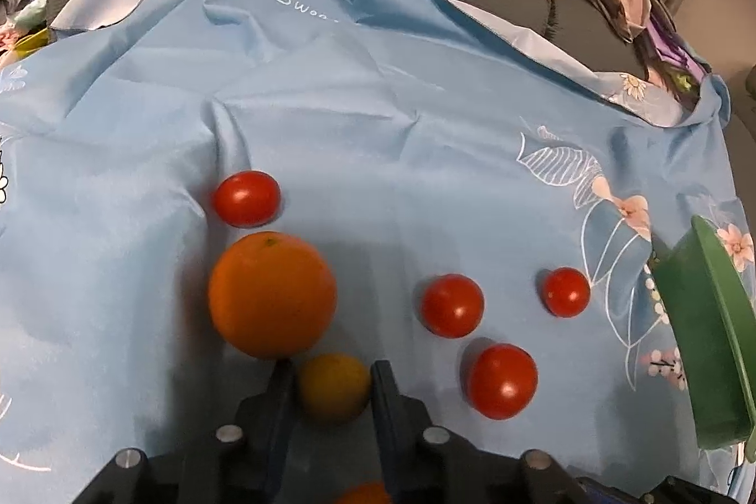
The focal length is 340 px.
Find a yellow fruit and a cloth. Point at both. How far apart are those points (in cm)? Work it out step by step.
Yellow fruit: at (335, 382), depth ~ 10.6 cm
Cloth: at (420, 149), depth ~ 18.3 cm
Difference in the image plane ~ 12.1 cm
Depth difference = 18.3 - 10.6 = 7.7 cm
Total distance = sqrt(difference in the image plane**2 + depth difference**2) = sqrt(12.1**2 + 7.7**2) = 14.3 cm
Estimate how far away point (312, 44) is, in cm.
20.0
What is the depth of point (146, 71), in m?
0.192
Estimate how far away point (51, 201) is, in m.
0.120
